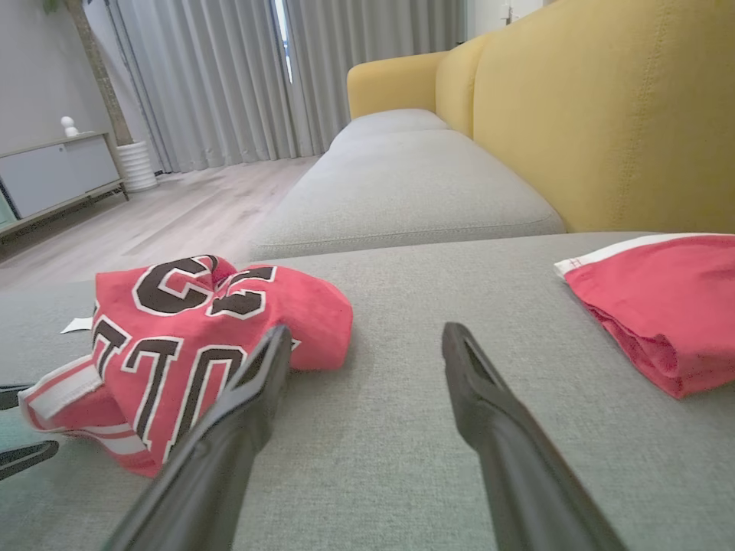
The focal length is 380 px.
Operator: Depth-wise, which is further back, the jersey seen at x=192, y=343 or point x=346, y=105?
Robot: That's point x=346, y=105.
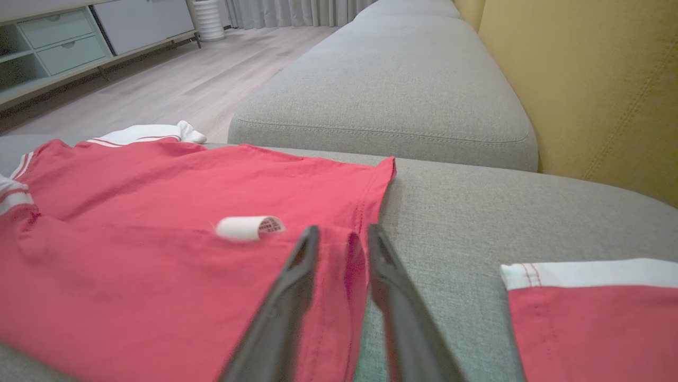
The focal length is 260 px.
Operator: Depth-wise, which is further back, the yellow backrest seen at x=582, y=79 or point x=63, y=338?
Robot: That's the yellow backrest seen at x=582, y=79.
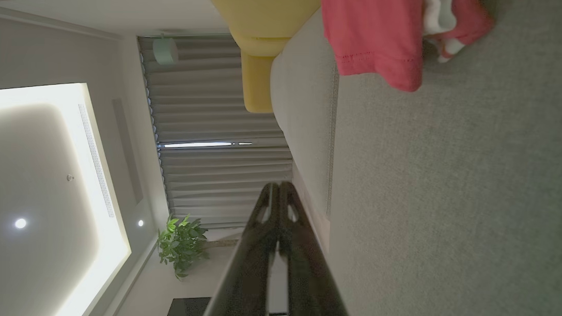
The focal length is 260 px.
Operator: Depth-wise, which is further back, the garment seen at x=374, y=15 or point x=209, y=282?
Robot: That's point x=209, y=282.
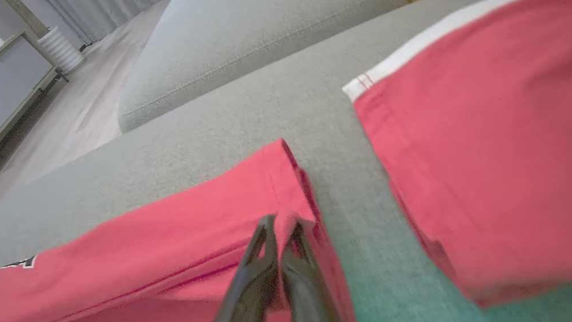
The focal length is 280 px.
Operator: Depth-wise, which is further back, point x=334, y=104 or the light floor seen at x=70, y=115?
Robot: That's the light floor seen at x=70, y=115.
